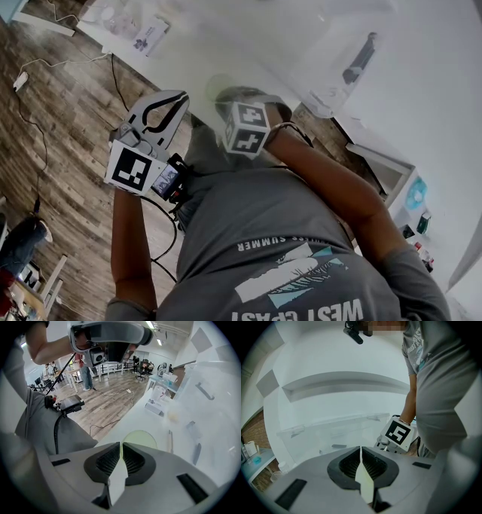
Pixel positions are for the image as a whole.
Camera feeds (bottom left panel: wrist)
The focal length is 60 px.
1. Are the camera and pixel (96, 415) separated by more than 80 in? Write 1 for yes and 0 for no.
0
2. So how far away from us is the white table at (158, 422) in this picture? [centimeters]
Close to 26.6 cm.
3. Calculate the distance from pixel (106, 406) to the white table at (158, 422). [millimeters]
My estimate is 1289 mm.
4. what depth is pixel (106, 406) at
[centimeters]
The camera is 138.9 cm from pixel (106, 406).
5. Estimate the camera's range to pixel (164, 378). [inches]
Depth: 9.1 in.
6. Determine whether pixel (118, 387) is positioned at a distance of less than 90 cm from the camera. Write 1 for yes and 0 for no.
0
